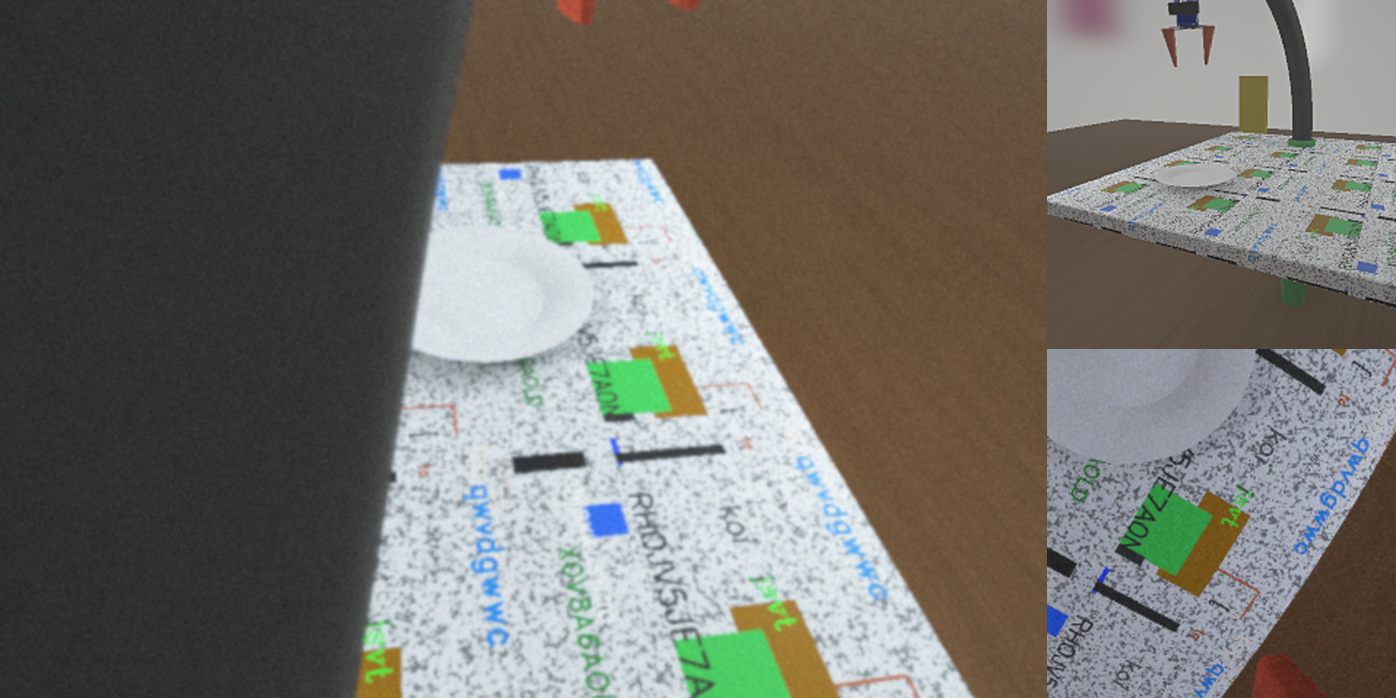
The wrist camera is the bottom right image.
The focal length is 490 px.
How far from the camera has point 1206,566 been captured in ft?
1.207

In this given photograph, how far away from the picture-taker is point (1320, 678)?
1.125m

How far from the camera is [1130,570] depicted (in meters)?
0.360

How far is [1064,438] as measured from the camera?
0.316 meters

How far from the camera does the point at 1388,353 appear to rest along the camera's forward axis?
35.1 cm

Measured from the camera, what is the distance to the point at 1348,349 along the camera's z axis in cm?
34.5

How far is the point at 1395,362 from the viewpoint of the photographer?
13.91 inches
